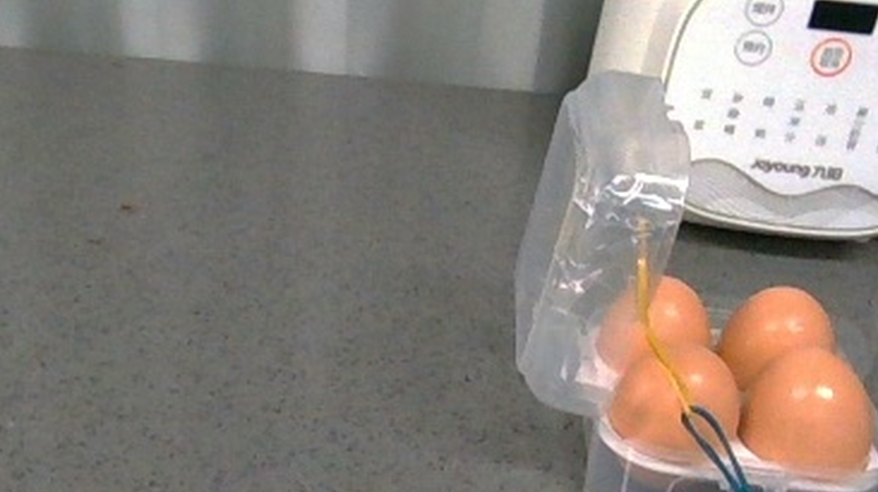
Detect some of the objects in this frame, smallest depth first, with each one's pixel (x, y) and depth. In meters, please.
clear plastic bag: [615, 176], 0.284 m
brown egg: [807, 409], 0.315 m
brown egg: [646, 409], 0.319 m
brown egg: [677, 313], 0.348 m
brown egg: [773, 322], 0.356 m

